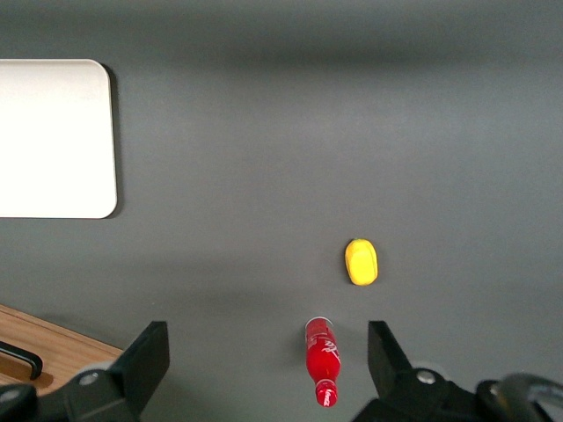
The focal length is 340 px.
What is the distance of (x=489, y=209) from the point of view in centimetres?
58.5

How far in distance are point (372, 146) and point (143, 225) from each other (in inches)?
16.64

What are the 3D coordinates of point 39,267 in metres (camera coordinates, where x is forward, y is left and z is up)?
(0.617, 0.453, -0.104)

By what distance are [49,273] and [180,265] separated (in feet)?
0.808

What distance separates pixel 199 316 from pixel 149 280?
4.44 inches

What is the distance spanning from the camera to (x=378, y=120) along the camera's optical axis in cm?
56.8

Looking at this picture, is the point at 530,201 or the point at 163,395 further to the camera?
the point at 163,395

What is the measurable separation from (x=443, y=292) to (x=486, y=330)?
0.110 m

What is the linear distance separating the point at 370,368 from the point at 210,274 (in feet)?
1.667

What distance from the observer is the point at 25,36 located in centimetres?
56.1

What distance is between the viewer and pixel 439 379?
9.3 cm

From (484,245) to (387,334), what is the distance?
562 mm

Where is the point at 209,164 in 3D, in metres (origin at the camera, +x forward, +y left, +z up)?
(0.584, 0.131, 0.080)

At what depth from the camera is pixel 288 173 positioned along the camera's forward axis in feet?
1.914

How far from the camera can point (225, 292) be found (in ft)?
2.019

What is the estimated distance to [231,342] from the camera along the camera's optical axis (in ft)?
2.063

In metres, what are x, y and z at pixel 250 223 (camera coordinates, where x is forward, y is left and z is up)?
(0.597, 0.062, -0.022)

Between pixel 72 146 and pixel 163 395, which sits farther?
pixel 163 395

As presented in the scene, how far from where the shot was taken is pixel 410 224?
23.29 inches

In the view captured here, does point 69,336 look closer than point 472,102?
No

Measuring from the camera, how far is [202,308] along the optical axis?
24.43 inches

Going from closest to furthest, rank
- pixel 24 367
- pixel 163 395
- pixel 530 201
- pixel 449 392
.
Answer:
pixel 449 392, pixel 24 367, pixel 530 201, pixel 163 395

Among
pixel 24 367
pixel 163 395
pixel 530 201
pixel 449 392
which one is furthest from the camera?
pixel 163 395
